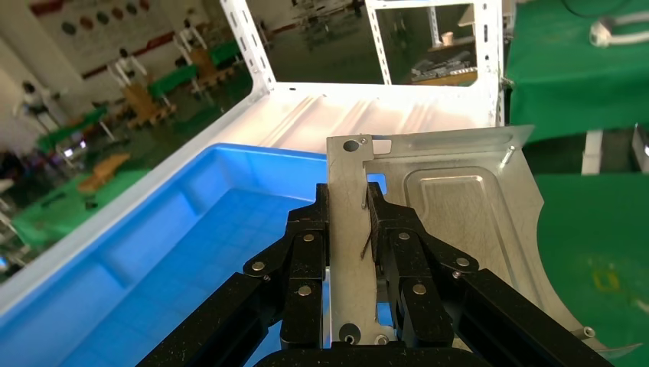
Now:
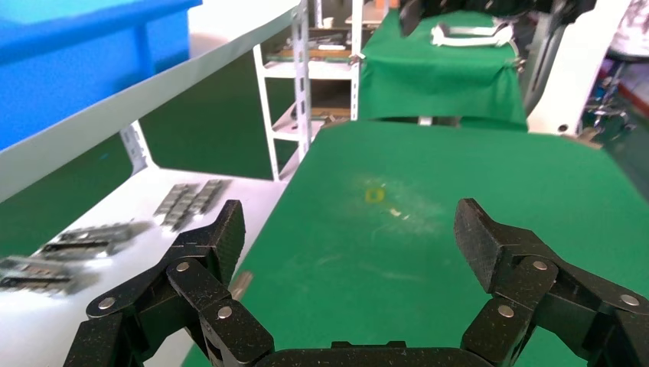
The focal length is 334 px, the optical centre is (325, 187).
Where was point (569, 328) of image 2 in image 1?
on the gripper
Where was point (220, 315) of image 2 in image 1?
on the gripper
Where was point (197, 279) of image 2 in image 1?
on the gripper
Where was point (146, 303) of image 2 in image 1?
on the gripper
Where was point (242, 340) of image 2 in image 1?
on the gripper
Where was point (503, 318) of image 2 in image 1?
on the gripper
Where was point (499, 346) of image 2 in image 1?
on the gripper
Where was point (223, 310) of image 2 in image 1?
on the gripper
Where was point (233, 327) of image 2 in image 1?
on the gripper
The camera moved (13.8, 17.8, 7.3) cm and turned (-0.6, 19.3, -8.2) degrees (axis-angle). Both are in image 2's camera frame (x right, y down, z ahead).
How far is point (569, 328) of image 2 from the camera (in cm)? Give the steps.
Same point in image 1: it moves with the camera, so can't triangulate
Depth ≈ 9.9 cm
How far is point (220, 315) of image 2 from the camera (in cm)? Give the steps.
Same point in image 1: it moves with the camera, so can't triangulate
Depth ≈ 8.5 cm
